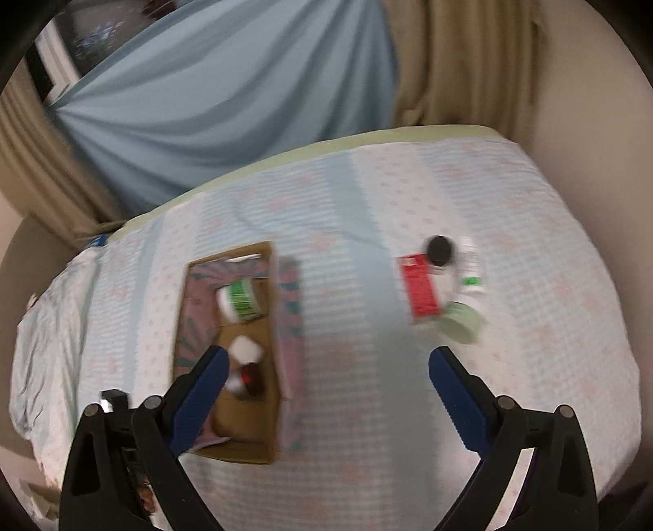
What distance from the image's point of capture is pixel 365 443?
0.297 m

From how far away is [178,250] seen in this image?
0.558 meters

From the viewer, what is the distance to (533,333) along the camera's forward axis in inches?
11.85

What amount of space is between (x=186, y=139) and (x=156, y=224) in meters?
0.346

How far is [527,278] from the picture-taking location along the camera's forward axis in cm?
34.4

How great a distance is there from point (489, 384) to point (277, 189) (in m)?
0.589

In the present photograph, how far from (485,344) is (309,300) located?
0.300m

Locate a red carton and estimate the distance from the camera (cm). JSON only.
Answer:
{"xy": [420, 283], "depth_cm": 35.6}

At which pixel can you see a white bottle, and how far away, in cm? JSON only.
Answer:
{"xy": [471, 269], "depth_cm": 34.2}

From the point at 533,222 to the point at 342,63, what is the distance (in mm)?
711

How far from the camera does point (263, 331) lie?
0.405 metres

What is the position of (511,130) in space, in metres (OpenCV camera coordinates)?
(0.606, -0.483, 0.547)

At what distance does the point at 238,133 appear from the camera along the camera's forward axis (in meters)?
0.752

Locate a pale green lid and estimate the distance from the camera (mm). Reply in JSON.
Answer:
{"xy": [463, 320], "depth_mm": 295}

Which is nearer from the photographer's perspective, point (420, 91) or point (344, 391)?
point (344, 391)

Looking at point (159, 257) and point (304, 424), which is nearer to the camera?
point (304, 424)

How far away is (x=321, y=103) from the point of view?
70.8cm

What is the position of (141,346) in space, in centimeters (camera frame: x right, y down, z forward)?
(-42.9, 16.1, 44.7)

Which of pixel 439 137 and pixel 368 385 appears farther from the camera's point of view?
pixel 439 137

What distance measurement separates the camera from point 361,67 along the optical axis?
1.954 ft

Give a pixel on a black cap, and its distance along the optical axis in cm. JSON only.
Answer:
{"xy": [439, 250], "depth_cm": 37.1}
